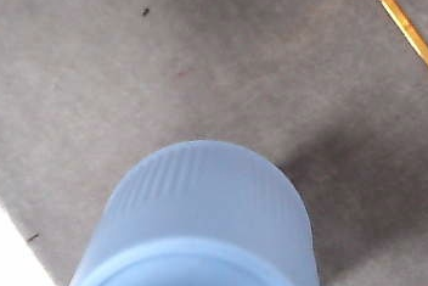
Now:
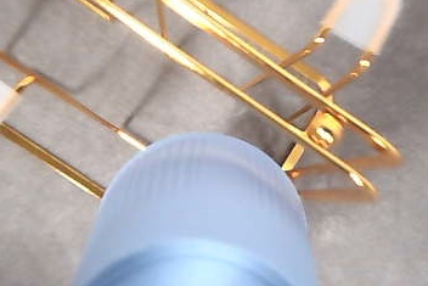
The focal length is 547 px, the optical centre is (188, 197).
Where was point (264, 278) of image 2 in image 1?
moved
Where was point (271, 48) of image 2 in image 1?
out of view
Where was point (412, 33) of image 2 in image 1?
out of view
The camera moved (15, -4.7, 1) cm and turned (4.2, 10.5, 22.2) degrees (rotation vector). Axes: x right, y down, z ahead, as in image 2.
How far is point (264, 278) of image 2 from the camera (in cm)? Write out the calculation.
Match in image 1: it moved, so can't triangulate
Depth by eye ≈ 10.6 cm
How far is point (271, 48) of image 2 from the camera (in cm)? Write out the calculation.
Match in image 1: out of view, so can't triangulate
Depth by eye ≈ 31.6 cm
